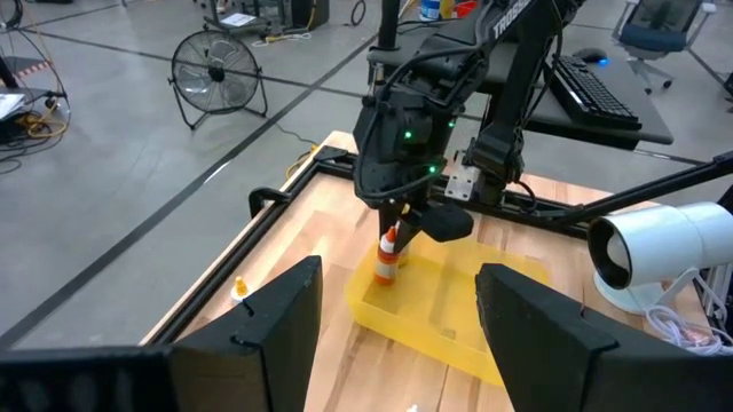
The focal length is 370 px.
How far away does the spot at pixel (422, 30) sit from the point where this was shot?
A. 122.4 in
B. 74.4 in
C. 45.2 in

C

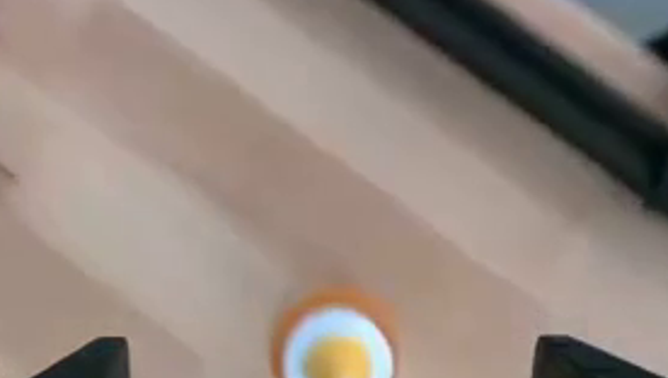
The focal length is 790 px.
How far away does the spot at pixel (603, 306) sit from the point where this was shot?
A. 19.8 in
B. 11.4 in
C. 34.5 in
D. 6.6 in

B

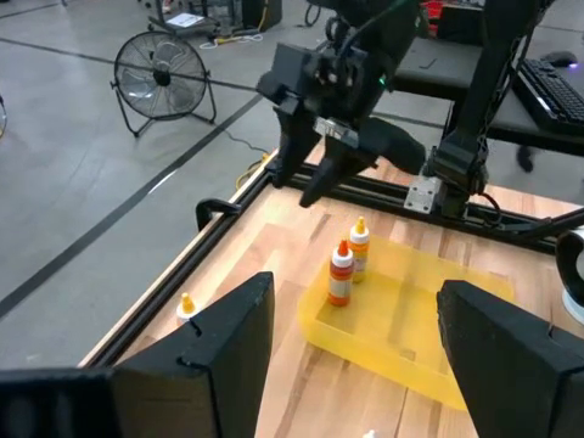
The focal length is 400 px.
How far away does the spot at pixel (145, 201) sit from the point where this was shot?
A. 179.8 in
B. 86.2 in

B

